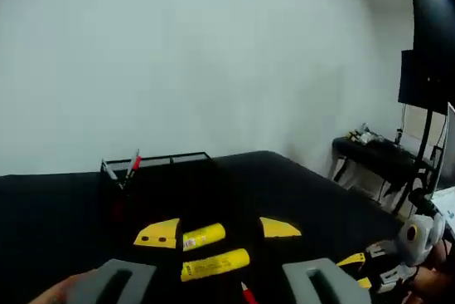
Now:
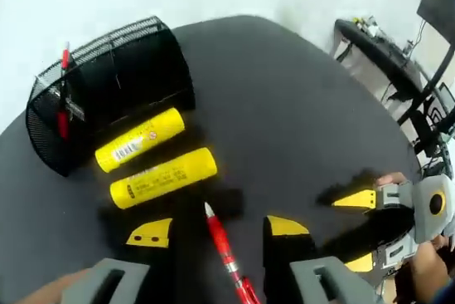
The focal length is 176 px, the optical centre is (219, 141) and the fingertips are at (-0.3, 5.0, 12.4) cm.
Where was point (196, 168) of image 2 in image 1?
[237, 260]
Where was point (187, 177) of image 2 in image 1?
[230, 265]
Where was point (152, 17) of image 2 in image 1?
[202, 153]
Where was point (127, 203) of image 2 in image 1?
[186, 278]
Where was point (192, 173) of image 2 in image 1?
[234, 263]
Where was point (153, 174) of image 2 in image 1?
[206, 261]
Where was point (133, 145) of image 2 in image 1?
[191, 242]
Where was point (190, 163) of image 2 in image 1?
[232, 256]
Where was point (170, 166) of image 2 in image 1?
[218, 257]
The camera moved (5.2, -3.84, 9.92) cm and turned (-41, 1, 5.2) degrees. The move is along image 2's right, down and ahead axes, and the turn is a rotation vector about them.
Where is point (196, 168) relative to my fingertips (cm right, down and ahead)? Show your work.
Same point in image 1: (237, 260)
Lens distortion: too large to triangulate
Depth ~ 16.7 cm
Right of the camera = (x - centre x) * depth / focal length = (196 - 219) * 16.7 / 176 = -2.2 cm
Down from the camera = (y - centre y) * depth / focal length = (168 - 141) * 16.7 / 176 = 2.6 cm
From the fingertips = (right, down, depth) - fingertips = (-2.2, 2.6, 16.7) - (-0.3, 5.0, 12.4) = (-1.9, -2.4, 4.3) cm
Is that point where the fingertips would close? no
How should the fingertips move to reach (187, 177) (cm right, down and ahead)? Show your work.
Same point in image 1: (230, 265)
Lens distortion: too large to triangulate
Depth ~ 16.4 cm
Right of the camera = (x - centre x) * depth / focal length = (187 - 219) * 16.4 / 176 = -3.0 cm
Down from the camera = (y - centre y) * depth / focal length = (177 - 141) * 16.4 / 176 = 3.4 cm
From the fingertips = (right, down, depth) - fingertips = (-3.0, 3.4, 16.4) - (-0.3, 5.0, 12.4) = (-2.7, -1.6, 4.0) cm
Is that point where the fingertips would close? no
